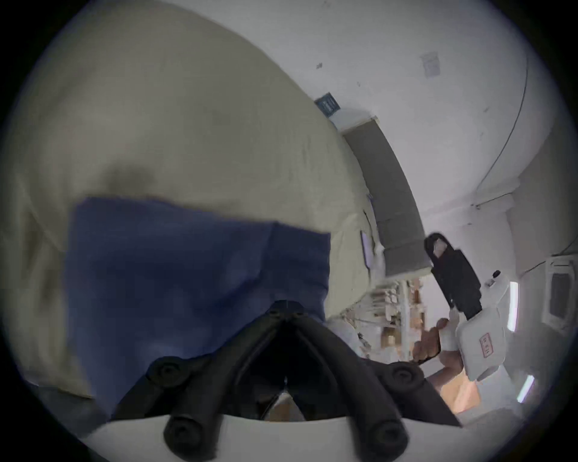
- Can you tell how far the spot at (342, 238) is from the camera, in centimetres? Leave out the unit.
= 47.2
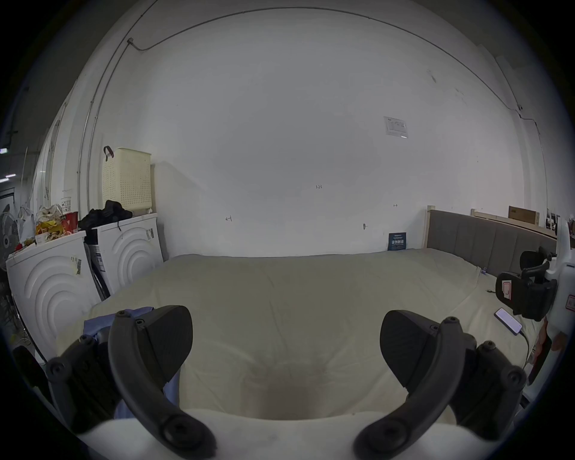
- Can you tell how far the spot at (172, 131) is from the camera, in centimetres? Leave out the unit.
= 104.3
